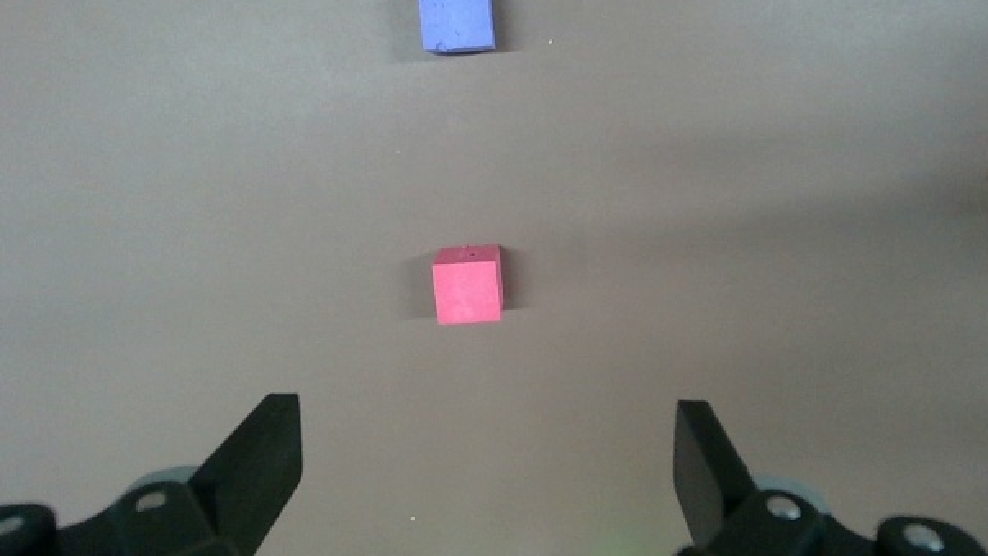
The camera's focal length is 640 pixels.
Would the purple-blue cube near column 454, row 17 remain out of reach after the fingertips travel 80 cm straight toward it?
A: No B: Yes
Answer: A: No
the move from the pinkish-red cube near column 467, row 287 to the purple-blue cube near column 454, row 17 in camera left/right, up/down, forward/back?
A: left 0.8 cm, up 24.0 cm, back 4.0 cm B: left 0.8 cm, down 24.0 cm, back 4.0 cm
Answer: A: left 0.8 cm, up 24.0 cm, back 4.0 cm
